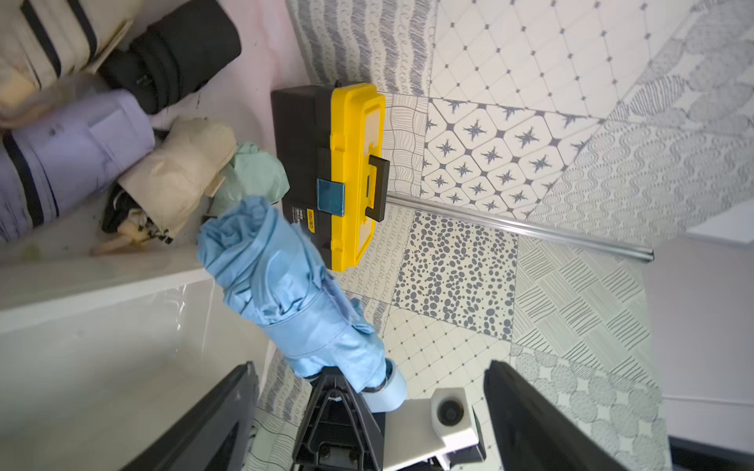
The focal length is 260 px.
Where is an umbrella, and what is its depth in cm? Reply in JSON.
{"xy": [285, 285], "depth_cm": 13.7}
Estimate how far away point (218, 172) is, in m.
0.375
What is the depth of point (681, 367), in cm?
64.2
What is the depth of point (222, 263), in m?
0.136
